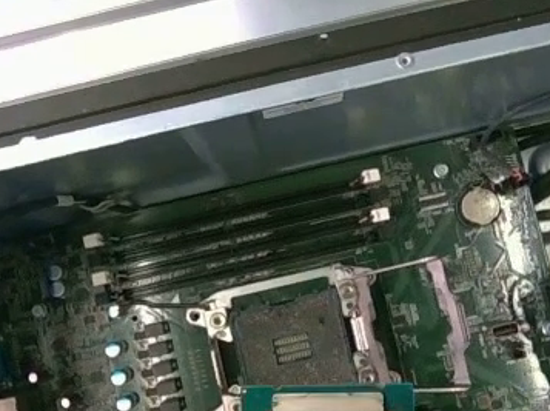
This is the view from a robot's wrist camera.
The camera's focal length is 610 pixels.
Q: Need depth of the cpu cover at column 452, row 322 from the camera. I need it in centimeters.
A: 31.7 centimeters.
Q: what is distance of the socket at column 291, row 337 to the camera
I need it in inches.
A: 12.5 inches.
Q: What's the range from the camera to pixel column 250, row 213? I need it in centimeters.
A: 32.8 centimeters.
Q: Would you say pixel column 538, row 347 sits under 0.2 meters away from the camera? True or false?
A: False.
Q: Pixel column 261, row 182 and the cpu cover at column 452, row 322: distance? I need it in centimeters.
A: 12.6 centimeters.
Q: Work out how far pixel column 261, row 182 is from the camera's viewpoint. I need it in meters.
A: 0.331 meters.
